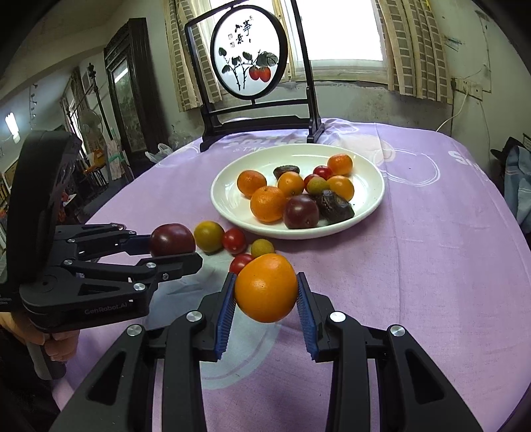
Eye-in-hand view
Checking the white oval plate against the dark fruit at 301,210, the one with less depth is the dark fruit.
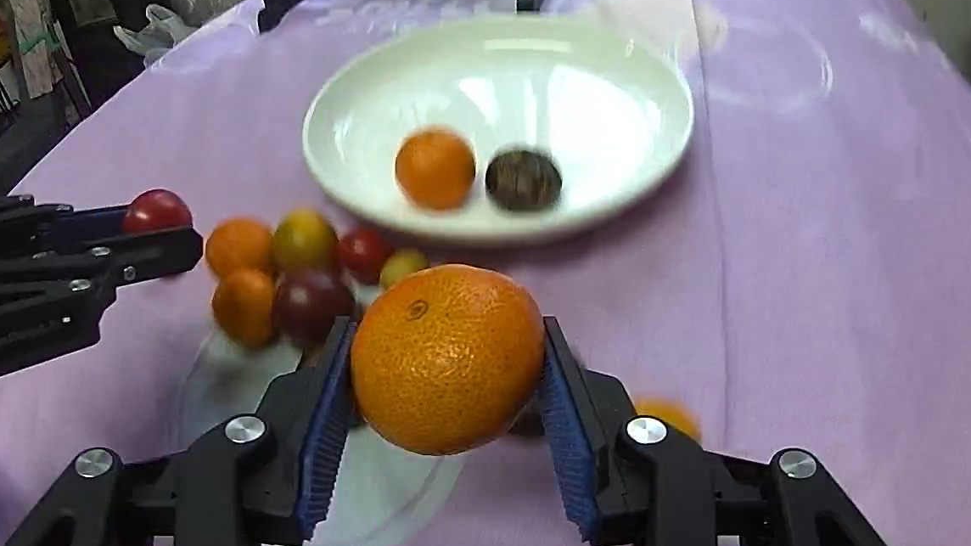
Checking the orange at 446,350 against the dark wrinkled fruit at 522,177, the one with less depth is the orange.
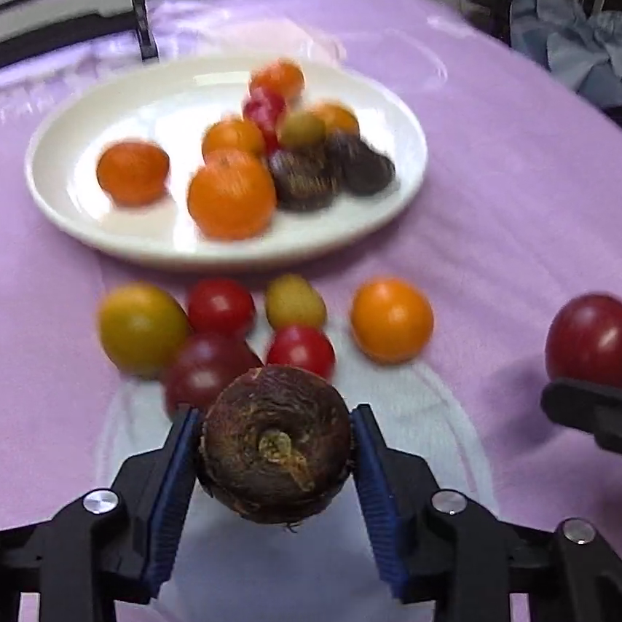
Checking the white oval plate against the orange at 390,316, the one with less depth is the orange.
